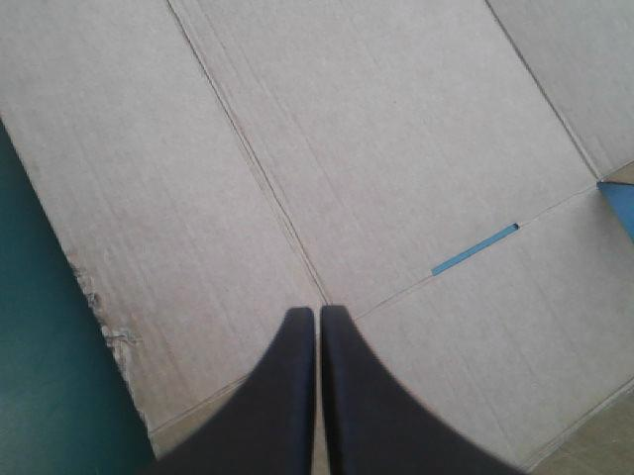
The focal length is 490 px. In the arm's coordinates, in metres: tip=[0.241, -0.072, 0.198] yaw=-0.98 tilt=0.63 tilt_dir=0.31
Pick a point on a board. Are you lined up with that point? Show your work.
Board: pixel (347, 148)
Where the gripper would land if lowered straight down: (265, 338)
Gap right in the image ≈ 0.046 m
Gap up in the image ≈ 0.103 m
Image right, in the arm's axes = (cos(yaw), sin(yaw)) = (cos(-0.98), sin(-0.98)) = (0.557, -0.830)
Image up, in the arm's axes = (-sin(yaw), cos(yaw)) = (0.830, 0.557)
Move = gap right × image right + gap up × image up = 0.046 × (0.557, -0.830) + 0.103 × (0.830, 0.557) = (0.111, 0.019) m
New position = tip + move = (0.241, -0.072) + (0.111, 0.019) = (0.352, -0.053) m
Length of the move = √(0.111² + 0.019²) = 0.113 m
Lined up (within 0.02 m)? 0.113 ≥ 0.02, so no
